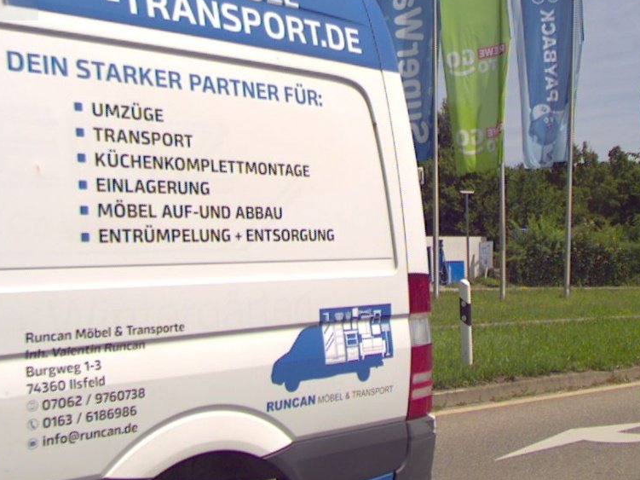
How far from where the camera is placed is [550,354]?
10.3m

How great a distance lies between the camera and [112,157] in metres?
2.73

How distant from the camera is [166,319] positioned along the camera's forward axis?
2.77 meters

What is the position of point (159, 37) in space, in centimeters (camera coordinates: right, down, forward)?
(-55, -66, 289)

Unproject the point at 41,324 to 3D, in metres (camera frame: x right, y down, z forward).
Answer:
(-0.83, 0.24, 2.52)

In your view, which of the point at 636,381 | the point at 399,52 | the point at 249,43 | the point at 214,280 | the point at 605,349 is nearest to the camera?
the point at 214,280

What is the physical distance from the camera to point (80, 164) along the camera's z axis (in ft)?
8.70

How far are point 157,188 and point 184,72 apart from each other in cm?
43

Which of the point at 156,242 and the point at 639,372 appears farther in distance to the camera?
the point at 639,372

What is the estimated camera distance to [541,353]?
1023 cm

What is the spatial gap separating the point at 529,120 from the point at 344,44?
21.4 m

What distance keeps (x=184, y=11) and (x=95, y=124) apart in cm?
54

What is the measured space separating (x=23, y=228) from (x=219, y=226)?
2.24ft

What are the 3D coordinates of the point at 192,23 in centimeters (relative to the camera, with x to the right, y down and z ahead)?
(-45, -73, 298)

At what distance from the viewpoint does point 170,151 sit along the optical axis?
9.31ft

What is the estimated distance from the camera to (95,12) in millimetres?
2648

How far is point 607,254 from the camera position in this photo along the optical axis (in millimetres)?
35455

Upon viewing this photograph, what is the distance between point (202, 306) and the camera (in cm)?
286

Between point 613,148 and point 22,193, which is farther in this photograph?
point 613,148

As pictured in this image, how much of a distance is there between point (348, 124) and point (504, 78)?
67.2ft

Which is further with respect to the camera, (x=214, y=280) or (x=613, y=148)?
(x=613, y=148)

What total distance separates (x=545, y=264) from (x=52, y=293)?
33784 millimetres

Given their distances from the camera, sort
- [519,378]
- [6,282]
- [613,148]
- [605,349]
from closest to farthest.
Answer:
[6,282]
[519,378]
[605,349]
[613,148]
